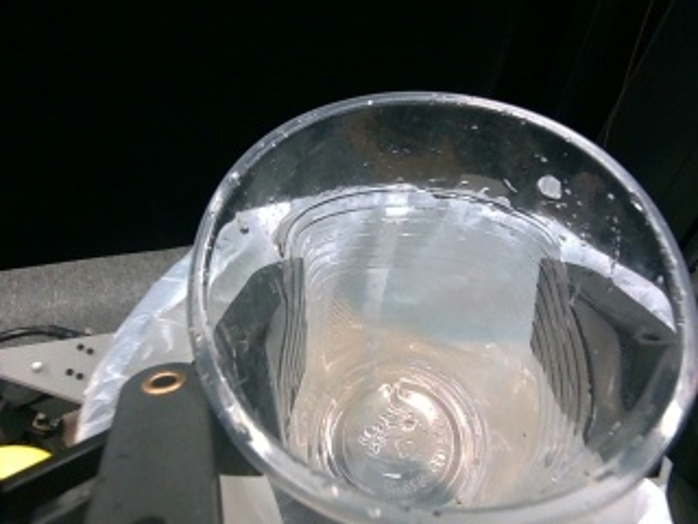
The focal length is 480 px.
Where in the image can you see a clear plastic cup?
(439, 326)

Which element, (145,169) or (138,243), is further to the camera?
(138,243)

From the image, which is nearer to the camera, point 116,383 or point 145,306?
point 116,383

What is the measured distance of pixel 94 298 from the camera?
43.71 inches

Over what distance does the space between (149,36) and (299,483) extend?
1.023 metres

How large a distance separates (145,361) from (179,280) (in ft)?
0.129

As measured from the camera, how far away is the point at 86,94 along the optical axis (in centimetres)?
93.4

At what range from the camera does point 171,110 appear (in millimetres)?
1020

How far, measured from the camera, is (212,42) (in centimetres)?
95.8

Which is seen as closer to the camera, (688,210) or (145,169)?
(145,169)

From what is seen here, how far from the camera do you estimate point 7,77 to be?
0.866 metres

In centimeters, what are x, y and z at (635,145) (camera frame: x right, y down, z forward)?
(87.6, -35.7, 138.7)

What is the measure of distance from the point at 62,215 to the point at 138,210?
6.06 inches

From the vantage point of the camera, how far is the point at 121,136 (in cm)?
101.8

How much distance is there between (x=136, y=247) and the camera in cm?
122.5

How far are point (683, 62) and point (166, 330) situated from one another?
149.6 cm

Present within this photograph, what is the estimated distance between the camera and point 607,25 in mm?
1253

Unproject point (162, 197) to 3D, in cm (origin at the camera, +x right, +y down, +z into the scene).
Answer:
(-44.2, -15.4, 115.8)
